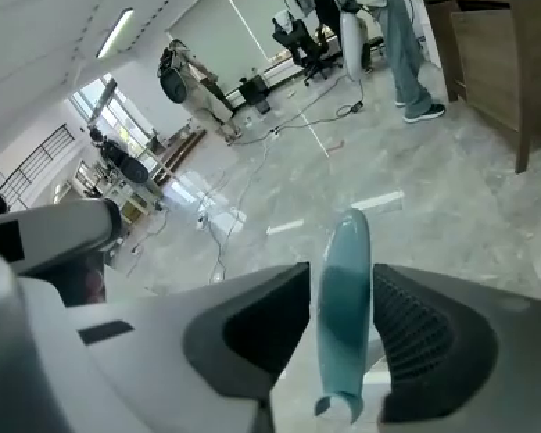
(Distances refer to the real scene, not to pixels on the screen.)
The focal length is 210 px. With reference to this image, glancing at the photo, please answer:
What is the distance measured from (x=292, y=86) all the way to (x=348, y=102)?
7.029 feet

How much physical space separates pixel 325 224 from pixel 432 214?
55.0cm

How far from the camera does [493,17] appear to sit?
20.1 cm

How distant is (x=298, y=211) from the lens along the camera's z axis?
4.270 feet

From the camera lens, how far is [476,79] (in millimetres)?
463

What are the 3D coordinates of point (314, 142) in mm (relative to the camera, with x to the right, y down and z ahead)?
(356, -633, 1688)

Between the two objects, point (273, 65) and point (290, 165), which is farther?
point (273, 65)

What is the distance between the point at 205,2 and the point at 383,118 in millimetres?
4693

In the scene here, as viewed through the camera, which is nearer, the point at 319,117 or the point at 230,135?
the point at 319,117

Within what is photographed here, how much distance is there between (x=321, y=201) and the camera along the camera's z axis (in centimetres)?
122.4

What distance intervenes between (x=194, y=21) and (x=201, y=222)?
177.99 inches

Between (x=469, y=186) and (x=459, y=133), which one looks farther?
(x=459, y=133)

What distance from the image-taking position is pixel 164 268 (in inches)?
80.63

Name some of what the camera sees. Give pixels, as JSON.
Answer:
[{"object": "teal handle", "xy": [343, 304]}]

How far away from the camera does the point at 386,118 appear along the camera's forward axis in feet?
4.131

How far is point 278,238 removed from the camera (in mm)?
1288

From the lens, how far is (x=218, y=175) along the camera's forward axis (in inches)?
101.78

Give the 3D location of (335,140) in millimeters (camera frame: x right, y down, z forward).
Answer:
(492, -593, 1513)
